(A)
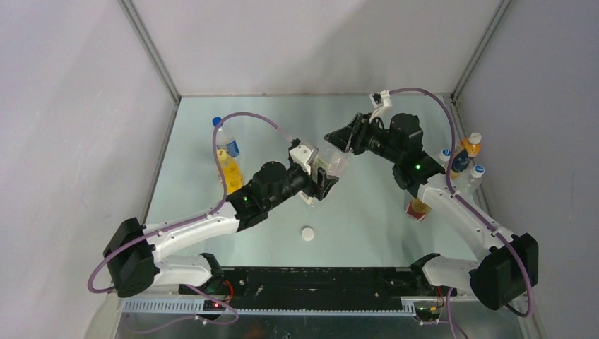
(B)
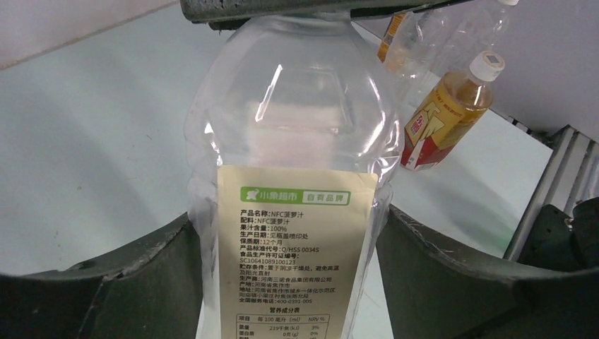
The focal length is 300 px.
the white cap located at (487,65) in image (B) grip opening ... 3.0 cm.
